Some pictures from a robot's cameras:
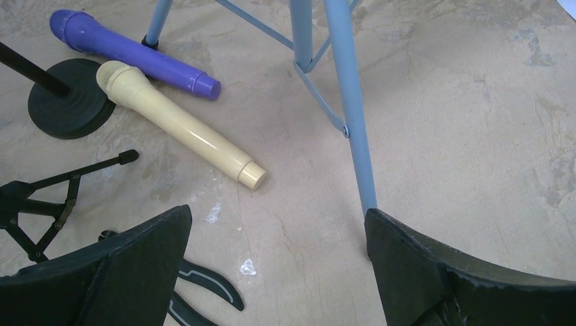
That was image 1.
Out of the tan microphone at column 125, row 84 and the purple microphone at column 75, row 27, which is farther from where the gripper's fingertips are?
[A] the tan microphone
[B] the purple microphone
[B] the purple microphone

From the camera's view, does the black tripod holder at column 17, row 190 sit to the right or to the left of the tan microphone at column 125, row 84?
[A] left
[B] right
[A] left

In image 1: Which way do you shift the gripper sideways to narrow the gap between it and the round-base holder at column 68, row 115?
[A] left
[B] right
[A] left

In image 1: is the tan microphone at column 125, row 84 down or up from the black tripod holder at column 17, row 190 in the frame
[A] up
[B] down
[A] up

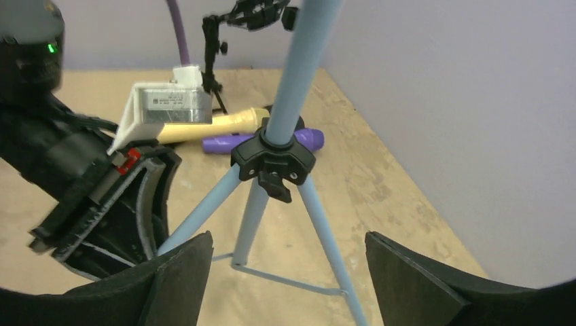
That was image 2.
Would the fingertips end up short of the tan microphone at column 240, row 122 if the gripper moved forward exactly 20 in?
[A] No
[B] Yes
[A] No

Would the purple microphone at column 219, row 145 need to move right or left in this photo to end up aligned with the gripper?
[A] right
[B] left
[A] right

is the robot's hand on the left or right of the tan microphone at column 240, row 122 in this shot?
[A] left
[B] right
[B] right

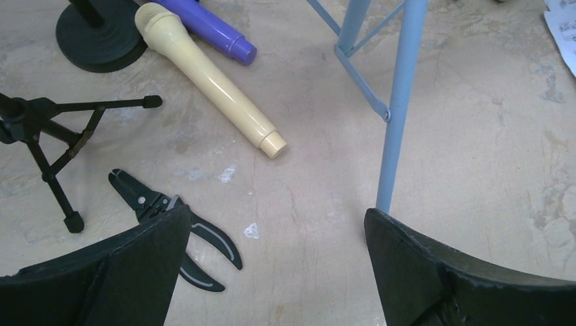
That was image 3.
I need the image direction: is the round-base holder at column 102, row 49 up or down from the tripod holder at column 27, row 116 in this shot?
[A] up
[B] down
[A] up

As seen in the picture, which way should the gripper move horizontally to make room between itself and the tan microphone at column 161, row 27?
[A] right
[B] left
[A] right

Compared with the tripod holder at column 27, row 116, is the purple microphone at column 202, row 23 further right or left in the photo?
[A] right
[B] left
[A] right

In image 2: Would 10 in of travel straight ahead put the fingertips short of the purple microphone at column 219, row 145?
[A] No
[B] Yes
[B] Yes

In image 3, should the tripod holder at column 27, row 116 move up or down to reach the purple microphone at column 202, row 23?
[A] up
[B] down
[A] up

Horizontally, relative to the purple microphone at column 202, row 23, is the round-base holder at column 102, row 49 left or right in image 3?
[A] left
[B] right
[A] left

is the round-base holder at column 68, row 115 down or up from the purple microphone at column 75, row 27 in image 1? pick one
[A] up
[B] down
[B] down

